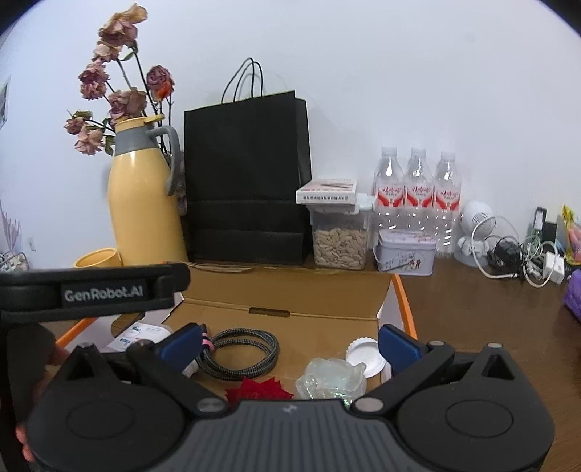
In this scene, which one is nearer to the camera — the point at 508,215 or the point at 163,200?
the point at 163,200

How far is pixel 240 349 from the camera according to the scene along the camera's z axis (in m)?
0.301

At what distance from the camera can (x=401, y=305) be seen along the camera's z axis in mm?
248

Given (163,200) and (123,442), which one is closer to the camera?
(123,442)

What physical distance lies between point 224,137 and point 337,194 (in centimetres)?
24.9

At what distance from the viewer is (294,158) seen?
44.3 centimetres

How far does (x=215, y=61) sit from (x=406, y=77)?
1.435 feet

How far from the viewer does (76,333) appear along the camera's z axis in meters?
0.211

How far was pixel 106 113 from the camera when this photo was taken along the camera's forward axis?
1.987ft

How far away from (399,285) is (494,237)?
0.383 meters

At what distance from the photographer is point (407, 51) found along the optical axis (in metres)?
0.396

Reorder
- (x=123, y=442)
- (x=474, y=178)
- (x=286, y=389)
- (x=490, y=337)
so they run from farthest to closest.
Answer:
(x=474, y=178) → (x=490, y=337) → (x=286, y=389) → (x=123, y=442)

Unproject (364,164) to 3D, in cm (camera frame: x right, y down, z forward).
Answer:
(15.4, -20.4, 52.5)

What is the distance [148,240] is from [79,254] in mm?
782

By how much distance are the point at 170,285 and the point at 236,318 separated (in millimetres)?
232

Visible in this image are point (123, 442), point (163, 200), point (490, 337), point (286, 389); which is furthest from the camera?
point (163, 200)

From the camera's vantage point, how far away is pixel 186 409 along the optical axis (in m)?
0.054

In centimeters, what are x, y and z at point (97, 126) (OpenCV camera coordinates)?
(-42.8, -30.0, 42.6)

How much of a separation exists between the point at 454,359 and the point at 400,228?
1.531ft

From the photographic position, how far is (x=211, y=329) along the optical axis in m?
0.336

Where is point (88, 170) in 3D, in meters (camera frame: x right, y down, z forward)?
(-0.711, -0.318, 0.709)

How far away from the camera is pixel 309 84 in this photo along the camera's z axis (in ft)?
1.579

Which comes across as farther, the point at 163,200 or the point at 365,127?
the point at 365,127
